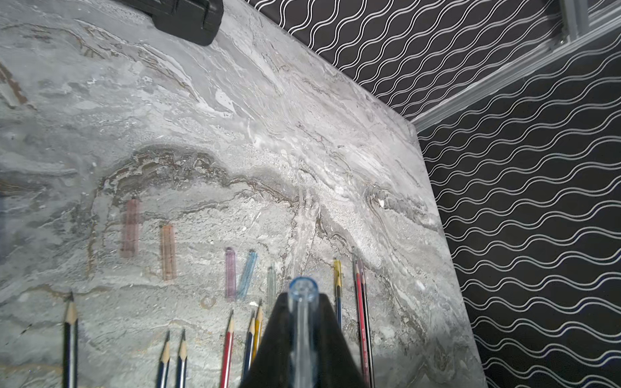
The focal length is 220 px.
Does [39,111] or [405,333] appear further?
[405,333]

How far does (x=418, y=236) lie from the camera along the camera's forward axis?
53.4 cm

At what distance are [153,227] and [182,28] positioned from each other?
0.228 metres

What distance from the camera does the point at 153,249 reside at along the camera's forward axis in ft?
0.657

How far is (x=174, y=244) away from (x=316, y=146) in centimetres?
25.8

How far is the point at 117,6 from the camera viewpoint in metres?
0.235

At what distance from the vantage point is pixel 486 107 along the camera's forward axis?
64.7 centimetres

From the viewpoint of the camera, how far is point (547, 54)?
0.549 meters

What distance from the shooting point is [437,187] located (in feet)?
2.356

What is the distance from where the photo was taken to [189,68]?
27.2cm

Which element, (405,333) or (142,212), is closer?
(142,212)

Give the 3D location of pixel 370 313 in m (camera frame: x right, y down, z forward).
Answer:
(0.092, 0.172, 0.358)

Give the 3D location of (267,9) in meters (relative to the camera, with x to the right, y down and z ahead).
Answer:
(-0.087, -0.347, 0.431)

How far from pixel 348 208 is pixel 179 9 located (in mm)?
345

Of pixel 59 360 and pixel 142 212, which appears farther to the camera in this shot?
pixel 142 212

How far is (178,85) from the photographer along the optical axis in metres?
0.256

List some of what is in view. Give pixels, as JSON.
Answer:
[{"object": "clear blue cover", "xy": [303, 287]}]

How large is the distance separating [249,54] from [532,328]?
77.0 cm
